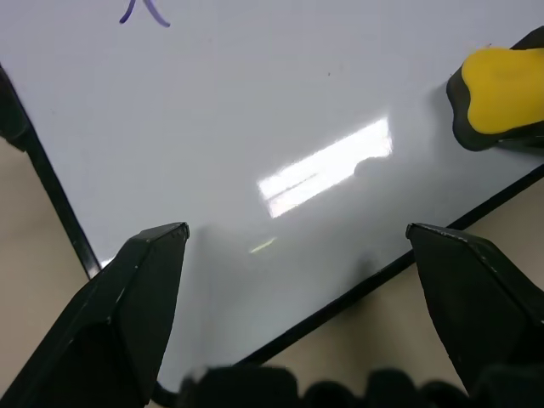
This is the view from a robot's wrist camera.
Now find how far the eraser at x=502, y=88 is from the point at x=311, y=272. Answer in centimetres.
9.3 centimetres
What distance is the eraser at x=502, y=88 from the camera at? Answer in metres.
0.116 metres
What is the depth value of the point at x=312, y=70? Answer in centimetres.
13.7 centimetres
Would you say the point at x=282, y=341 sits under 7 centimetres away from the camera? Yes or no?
No
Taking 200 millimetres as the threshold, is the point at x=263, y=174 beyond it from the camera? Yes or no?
No
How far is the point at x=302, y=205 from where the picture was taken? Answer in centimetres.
12.4 centimetres
